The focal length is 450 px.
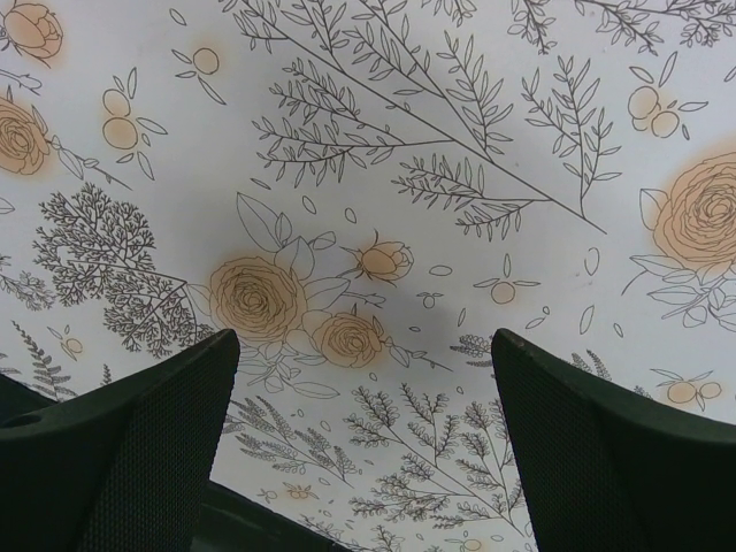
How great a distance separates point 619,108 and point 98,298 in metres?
0.209

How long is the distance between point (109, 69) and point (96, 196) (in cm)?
4.6

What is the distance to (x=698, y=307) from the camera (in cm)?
16.8

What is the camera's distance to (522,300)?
0.173m

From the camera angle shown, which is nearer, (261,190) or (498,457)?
(261,190)

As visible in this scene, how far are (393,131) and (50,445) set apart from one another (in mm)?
126

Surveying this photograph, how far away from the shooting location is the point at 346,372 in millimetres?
194

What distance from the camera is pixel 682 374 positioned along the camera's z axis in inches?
7.12

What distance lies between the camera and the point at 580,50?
0.136m

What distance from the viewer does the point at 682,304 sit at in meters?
0.168

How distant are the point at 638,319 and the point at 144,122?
0.642 feet

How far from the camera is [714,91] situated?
0.138m

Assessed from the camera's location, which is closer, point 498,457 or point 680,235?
point 680,235

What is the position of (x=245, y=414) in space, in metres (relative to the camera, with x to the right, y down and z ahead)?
(-0.057, 0.062, 0.210)

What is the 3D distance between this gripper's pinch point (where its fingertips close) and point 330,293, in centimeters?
3.6

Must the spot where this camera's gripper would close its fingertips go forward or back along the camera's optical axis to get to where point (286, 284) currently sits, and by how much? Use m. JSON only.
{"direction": "forward", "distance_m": 0.030}

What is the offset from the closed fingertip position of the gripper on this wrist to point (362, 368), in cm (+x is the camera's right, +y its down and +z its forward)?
(-0.1, 1.8, 4.4)

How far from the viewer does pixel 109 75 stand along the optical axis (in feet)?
0.494

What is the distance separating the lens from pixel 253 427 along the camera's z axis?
0.213 m

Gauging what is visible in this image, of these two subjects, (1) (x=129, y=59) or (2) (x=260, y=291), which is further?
(2) (x=260, y=291)

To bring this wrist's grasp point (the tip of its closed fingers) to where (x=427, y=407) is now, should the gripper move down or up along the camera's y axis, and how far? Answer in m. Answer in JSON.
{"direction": "down", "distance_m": 0.037}

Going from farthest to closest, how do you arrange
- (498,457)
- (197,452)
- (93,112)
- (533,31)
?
(498,457)
(93,112)
(533,31)
(197,452)

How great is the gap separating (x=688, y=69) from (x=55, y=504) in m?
0.186

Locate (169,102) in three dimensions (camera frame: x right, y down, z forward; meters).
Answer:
(-0.068, -0.061, 0.153)

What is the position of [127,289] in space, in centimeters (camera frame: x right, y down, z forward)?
(-10.0, 0.3, 18.6)

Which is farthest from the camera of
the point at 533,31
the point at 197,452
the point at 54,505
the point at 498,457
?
the point at 498,457

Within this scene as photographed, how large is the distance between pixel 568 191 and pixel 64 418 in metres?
0.153
